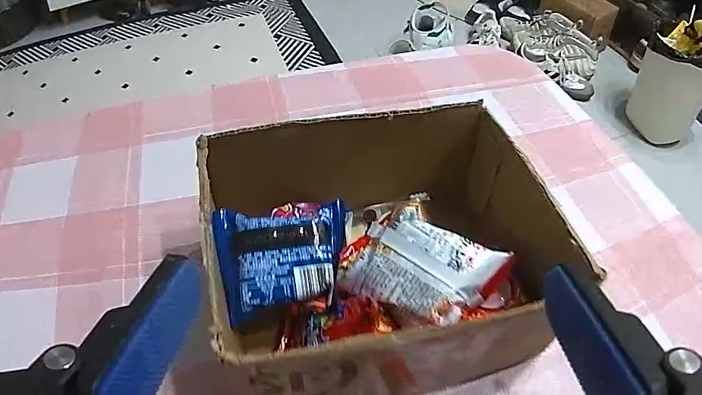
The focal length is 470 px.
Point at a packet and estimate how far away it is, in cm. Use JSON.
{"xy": [408, 264], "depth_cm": 31.6}
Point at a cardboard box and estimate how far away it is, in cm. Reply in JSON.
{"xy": [573, 0], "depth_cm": 191.9}
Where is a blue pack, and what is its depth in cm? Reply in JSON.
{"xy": [281, 257], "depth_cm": 31.2}
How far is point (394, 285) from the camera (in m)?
0.314
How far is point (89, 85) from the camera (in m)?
1.478
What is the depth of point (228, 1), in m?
2.000
